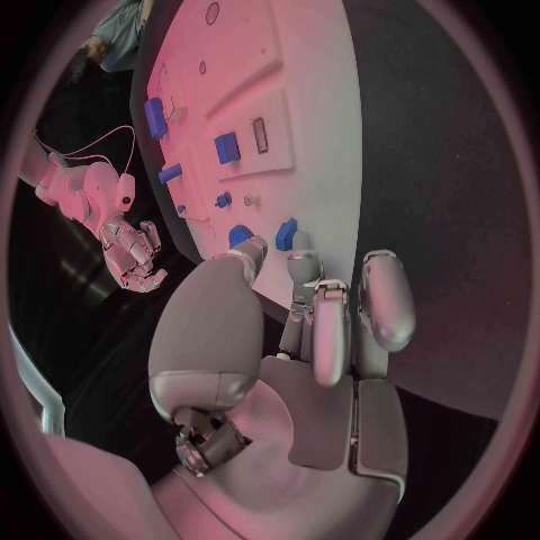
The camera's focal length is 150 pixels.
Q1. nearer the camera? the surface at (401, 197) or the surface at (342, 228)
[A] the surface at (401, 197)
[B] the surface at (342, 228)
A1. A

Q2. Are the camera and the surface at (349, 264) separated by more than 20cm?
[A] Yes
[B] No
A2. B

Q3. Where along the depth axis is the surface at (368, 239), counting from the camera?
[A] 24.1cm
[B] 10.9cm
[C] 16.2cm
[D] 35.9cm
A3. B

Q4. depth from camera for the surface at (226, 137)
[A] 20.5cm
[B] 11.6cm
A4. B

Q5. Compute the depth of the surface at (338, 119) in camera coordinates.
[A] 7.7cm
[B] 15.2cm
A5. A

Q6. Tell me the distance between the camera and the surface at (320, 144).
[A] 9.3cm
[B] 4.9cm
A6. A

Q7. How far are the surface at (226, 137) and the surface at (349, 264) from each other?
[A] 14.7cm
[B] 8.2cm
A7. A

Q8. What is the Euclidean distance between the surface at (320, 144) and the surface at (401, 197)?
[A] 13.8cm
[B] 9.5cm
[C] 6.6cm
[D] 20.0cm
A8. C

